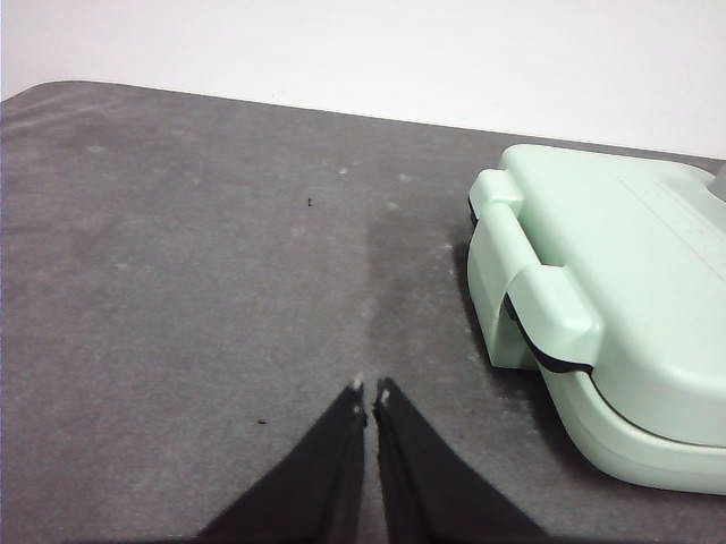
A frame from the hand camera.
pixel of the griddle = [635, 295]
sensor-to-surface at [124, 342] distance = 286 mm
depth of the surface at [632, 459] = 215 mm
